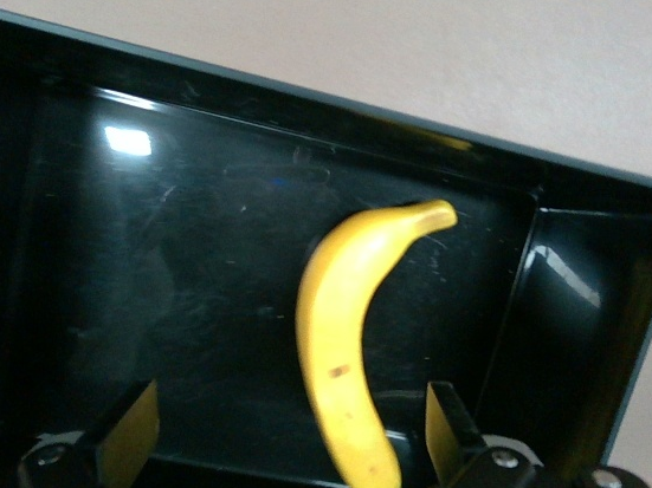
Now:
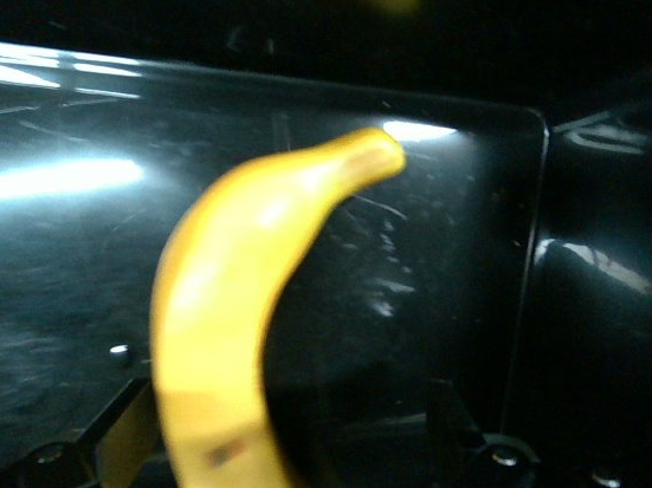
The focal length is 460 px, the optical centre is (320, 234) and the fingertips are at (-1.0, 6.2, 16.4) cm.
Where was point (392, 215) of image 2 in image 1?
[439, 246]
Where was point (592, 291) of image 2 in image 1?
[556, 297]
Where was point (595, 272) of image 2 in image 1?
[561, 284]
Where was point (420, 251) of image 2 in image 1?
[452, 269]
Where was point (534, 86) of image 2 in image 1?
[534, 184]
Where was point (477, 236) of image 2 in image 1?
[488, 264]
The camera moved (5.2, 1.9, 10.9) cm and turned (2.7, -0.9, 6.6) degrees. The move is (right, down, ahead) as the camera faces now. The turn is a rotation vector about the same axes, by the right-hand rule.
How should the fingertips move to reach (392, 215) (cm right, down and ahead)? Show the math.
Same point in image 1: (439, 246)
Lens distortion: small
Without the rotation = (439, 246) rotated by (-2.7, 0.9, -6.6) degrees = (449, 254)
Parallax in x = 449 − 392 = 57 px
Pixels from centre = 449 − 320 = 129 px
Depth = (focal length × move right − pixels from centre × move ahead) / parallax = (460 × 5.2 − 129 × 10.9) / 57 = (2392 − 1406.1) / 57 = 985.9 / 57 = 17.3 cm
Right of the camera = (x − centre x) × depth / focal length = (392 − 320) × 17.3 / 460 = 2.7 cm
Down from the camera = (y − centre y) × depth / focal length = (215 − 234) × 17.3 / 460 = -0.7 cm
From the fingertips = (right, down, depth) − fingertips = (2.7, -0.7, 17.3) − (-1.0, 6.2, 16.4) = (3.7, -6.9, 0.9) cm
Is that point where the fingertips would close? no
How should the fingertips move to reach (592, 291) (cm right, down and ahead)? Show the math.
Same point in image 1: (556, 297)
Lens distortion: small, but the shift is too small to rely on once the turn is undone
Estimated depth ≈ 14.6 cm
Right of the camera = (x − centre x) × depth / focal length = (592 − 320) × 14.6 / 460 = 8.6 cm
Down from the camera = (y − centre y) × depth / focal length = (291 − 234) × 14.6 / 460 = 1.8 cm
From the fingertips = (right, down, depth) − fingertips = (8.6, 1.8, 14.6) − (-1.0, 6.2, 16.4) = (9.6, -4.4, -1.8) cm
Is that point where the fingertips would close? no
